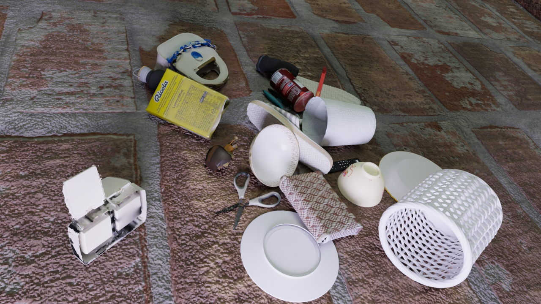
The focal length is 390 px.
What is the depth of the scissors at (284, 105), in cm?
113.0
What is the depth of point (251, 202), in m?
0.86
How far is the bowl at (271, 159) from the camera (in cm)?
91.7
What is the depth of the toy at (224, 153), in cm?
91.2
